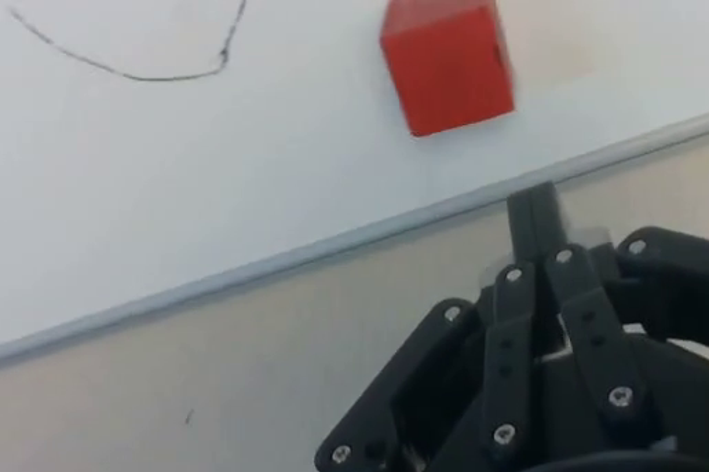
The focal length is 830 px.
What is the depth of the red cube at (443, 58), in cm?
35.5
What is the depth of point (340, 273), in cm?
50.4
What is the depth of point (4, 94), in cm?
43.5
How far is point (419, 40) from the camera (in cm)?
35.5
